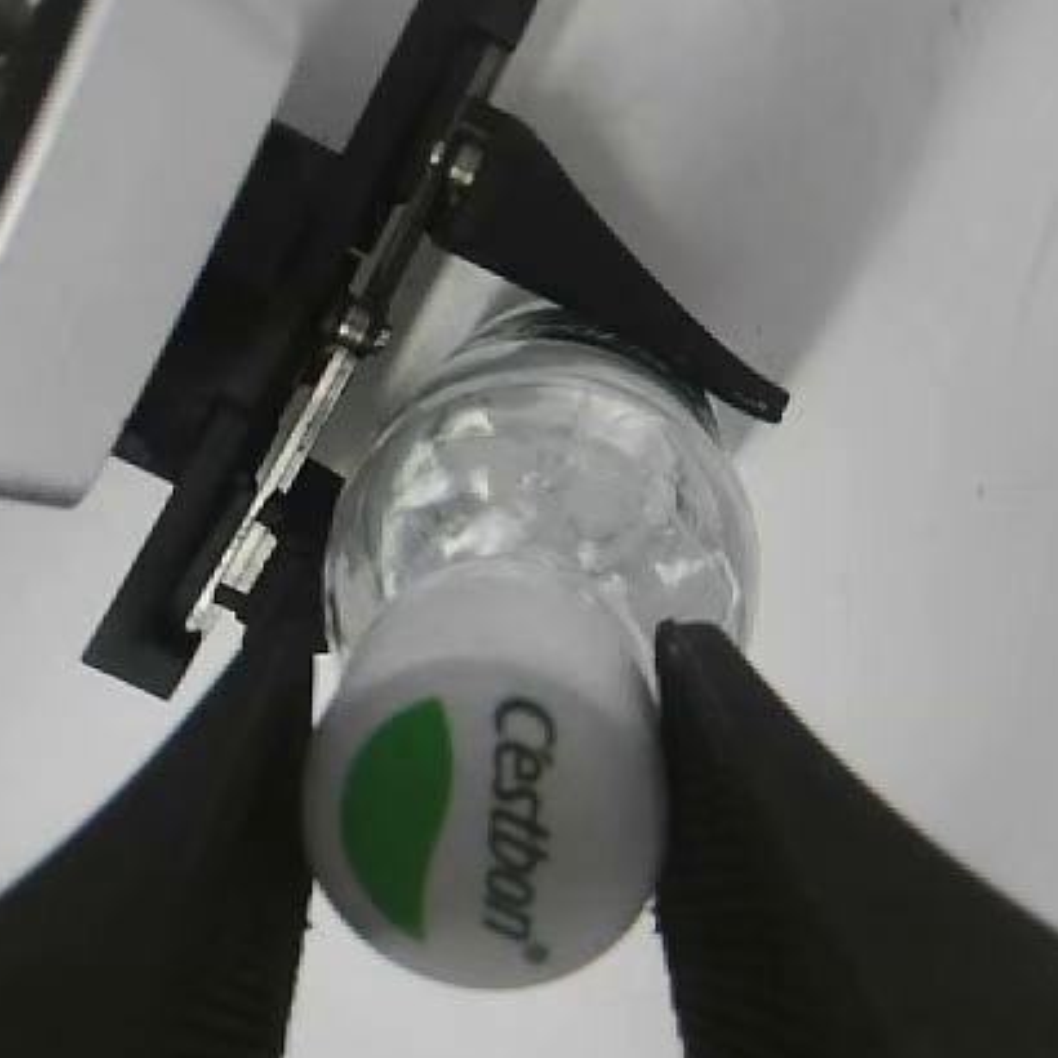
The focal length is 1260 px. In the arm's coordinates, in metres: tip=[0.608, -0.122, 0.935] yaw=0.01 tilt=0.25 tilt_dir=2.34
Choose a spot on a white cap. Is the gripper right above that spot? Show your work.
White cap: at (486, 801)
Spot straight below the gripper: (489, 728)
Error right in the image ≈ 0.002 m
Error up in the image ≈ 0.001 m
Image right, in the arm's axes = (cos(yaw), sin(yaw)) = (cos(0.01), sin(0.01)) = (1.000, 0.010)
Image up, in the arm's axes = (-sin(yaw), cos(yaw)) = (-0.010, 1.000)
Move = error right * image right + error up * image up = 0.002 * (1.000, 0.010) + 0.001 * (-0.010, 1.000) = (0.002, 0.001) m
Target = tip + move = (0.608, -0.122) + (0.002, 0.001) = (0.610, -0.121) m
Distance to move = sqrt(0.002^2 + 0.001^2) = 0.002 m
Lined up (within 0.02 m)? 0.002 < 0.02, so yes
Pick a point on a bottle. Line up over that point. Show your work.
Bottle: at (550, 504)
Spot straight below the gripper: (489, 728)
Error right in the image ≈ 0.001 m
Error up in the image ≈ 0.011 m
Image right, in the arm's axes = (cos(yaw), sin(yaw)) = (cos(0.01), sin(0.01)) = (1.000, 0.010)
Image up, in the arm's axes = (-sin(yaw), cos(yaw)) = (-0.010, 1.000)
Move = error right * image right + error up * image up = 0.001 * (1.000, 0.010) + 0.011 * (-0.010, 1.000) = (0.001, 0.011) m
Target = tip + move = (0.608, -0.122) + (0.001, 0.011) = (0.609, -0.111) m
Distance to move = sqrt(0.001^2 + 0.011^2) = 0.011 m
Lined up before moving (within 0.02 m)? 0.011 < 0.02, so yes
